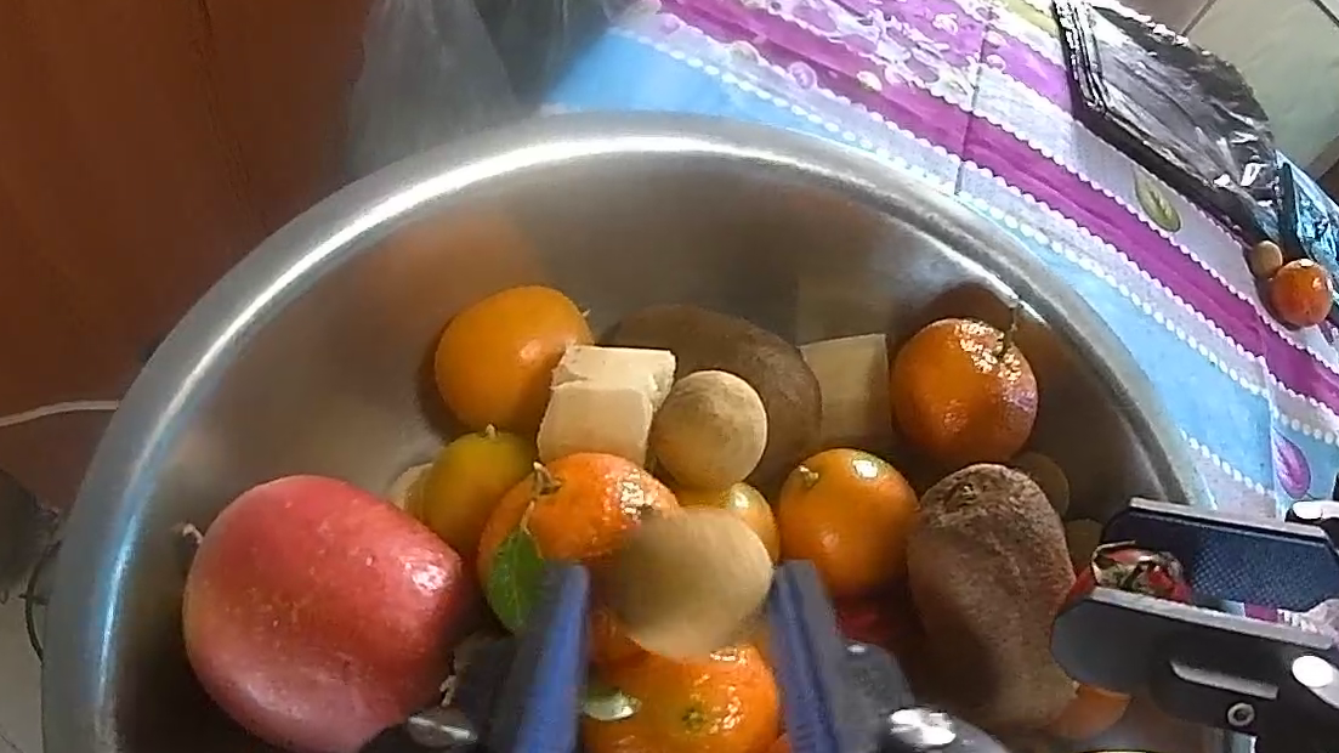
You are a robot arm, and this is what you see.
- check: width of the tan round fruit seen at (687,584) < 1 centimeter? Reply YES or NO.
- NO.
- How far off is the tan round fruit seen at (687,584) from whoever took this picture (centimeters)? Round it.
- It's 11 centimeters away.
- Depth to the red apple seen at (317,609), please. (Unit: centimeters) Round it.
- That's 12 centimeters.
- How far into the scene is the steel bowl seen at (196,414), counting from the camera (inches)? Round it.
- Approximately 5 inches.
